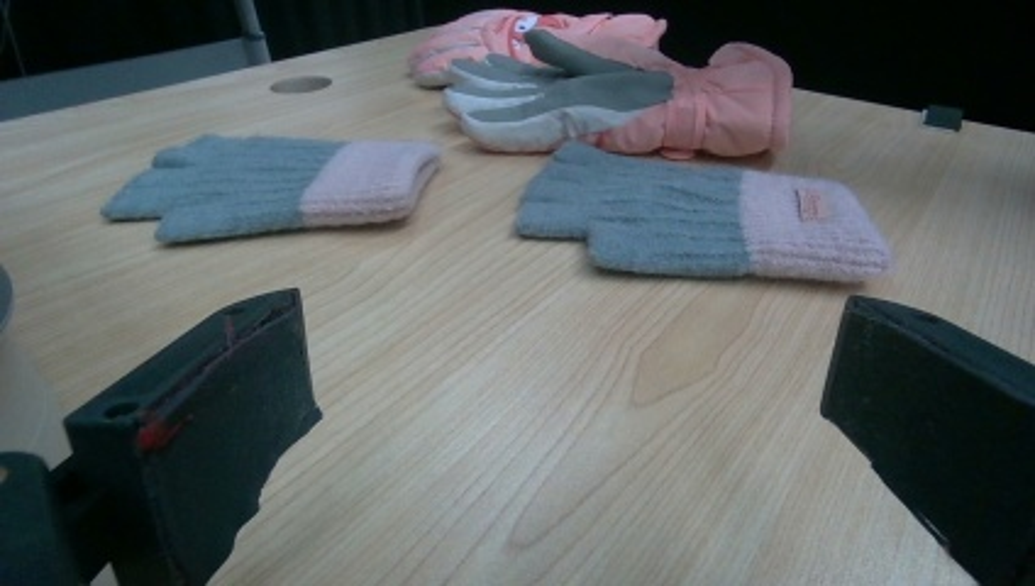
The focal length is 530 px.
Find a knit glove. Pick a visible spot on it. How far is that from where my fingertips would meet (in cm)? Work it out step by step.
Where the fingertips would meet: at (562, 328), depth: about 11.4 cm
Knit glove: at (670, 218), depth: about 23.4 cm
Forward = object depth - fingertip depth = 23.4 - 11.4 = 12.0 cm
Right of the fingertips: about 5.8 cm
Down from the fingertips: about -4.1 cm
Straight-line distance = sqrt(forward^2 + right^2 + down^2) = sqrt(12.0^2 + 5.8^2 + (-4.1)^2) = 13.9 cm
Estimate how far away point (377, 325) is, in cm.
19.6
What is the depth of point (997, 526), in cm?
6.2
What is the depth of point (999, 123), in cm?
38.6
